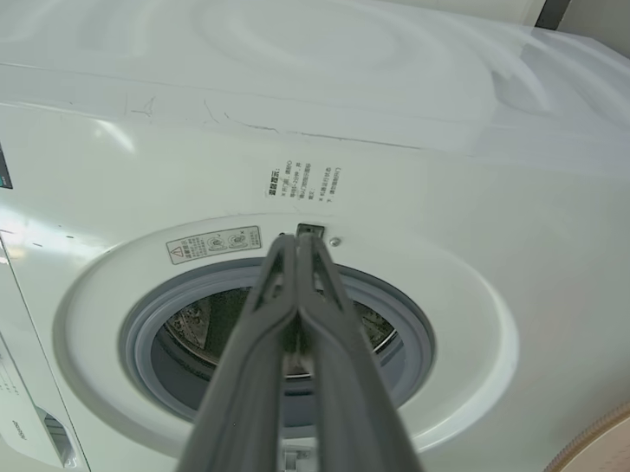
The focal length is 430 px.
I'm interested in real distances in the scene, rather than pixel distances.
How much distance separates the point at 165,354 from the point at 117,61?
360 mm

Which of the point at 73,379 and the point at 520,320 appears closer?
the point at 520,320

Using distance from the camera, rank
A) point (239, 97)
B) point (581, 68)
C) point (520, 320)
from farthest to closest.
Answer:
point (581, 68), point (520, 320), point (239, 97)

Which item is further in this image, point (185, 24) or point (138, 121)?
point (185, 24)

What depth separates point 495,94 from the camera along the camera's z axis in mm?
393

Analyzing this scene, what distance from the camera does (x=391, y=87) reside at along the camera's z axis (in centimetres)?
36.3

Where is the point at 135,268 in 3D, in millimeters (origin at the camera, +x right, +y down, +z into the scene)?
(-158, 28, 365)

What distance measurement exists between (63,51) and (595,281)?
1.566ft

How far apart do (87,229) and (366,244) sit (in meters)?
0.221

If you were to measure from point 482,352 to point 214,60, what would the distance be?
40.1 cm

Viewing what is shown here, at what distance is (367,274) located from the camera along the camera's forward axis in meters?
0.387

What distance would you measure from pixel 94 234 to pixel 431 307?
0.308 metres

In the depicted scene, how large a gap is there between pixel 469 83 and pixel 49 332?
1.543 feet

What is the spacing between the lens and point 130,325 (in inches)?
16.44

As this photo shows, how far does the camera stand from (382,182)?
297 mm

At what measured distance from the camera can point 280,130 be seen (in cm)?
27.0

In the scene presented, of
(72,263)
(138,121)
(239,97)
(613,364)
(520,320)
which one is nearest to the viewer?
(138,121)

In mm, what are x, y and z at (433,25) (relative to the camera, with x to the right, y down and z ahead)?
(170, -304, 608)

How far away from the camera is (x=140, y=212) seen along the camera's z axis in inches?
11.93

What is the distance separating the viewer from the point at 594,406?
0.525 m

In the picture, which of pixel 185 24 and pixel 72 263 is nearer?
pixel 72 263

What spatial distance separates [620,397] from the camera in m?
0.514

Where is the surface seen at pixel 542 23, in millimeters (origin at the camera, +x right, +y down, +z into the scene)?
(436, -407, 811)
